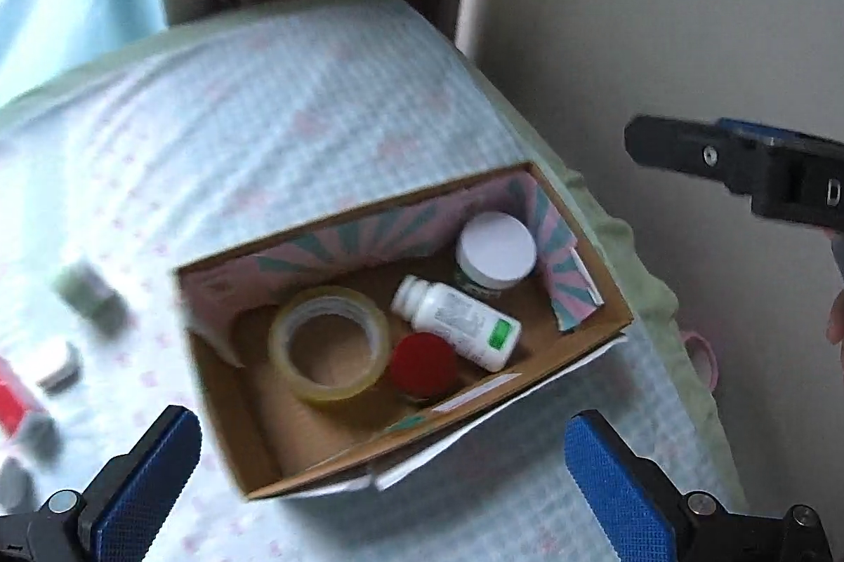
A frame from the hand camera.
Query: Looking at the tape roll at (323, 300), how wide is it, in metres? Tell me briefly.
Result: The tape roll at (323, 300) is approximately 0.099 metres in width.
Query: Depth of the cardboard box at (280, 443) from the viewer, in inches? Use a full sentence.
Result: The range from the camera to the cardboard box at (280, 443) is 13.5 inches.
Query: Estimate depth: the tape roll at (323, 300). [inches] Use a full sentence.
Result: The range from the camera to the tape roll at (323, 300) is 14.5 inches.
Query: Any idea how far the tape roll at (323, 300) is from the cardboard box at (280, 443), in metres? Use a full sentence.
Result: The distance separating the tape roll at (323, 300) and the cardboard box at (280, 443) is roughly 0.127 metres.
